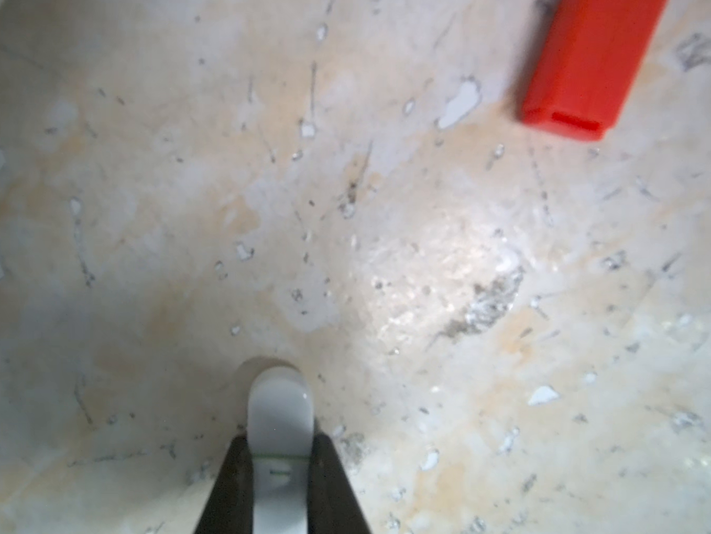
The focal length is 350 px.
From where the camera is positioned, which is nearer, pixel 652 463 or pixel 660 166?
pixel 660 166

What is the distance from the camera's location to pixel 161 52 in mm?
60

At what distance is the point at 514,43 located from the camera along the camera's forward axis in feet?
0.24

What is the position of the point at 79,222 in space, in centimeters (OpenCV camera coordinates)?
(-5.9, -0.9, 6.5)

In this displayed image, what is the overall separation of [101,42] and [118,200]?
2.8 centimetres

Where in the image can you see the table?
(126,209)

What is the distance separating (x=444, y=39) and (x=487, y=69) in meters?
0.01

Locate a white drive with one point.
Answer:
(278, 404)

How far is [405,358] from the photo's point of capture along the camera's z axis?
0.09 metres

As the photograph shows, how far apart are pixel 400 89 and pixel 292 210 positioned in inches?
1.24

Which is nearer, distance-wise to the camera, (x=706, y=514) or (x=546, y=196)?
(x=546, y=196)

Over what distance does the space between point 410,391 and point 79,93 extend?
0.317 feet

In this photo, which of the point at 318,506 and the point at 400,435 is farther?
the point at 400,435

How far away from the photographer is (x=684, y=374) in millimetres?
109

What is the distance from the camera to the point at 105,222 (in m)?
0.07

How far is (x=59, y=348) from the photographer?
0.07 meters

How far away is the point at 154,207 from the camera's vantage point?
0.223ft

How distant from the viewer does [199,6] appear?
6.0 cm

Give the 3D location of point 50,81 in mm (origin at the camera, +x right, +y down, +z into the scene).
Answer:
(-59, -33, 57)
